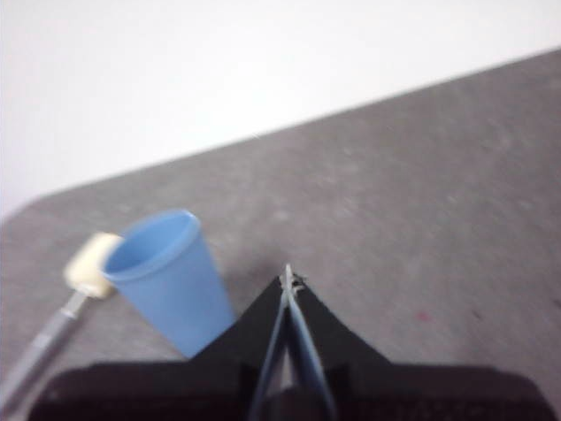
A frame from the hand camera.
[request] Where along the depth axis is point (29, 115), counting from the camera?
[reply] 874 millimetres.
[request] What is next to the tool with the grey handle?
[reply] A blue cup is next to the tool.
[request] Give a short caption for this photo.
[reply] A gripper points toward a blue cup and a pale-headed tool on a dark speckled surface.
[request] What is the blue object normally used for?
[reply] holding drinks
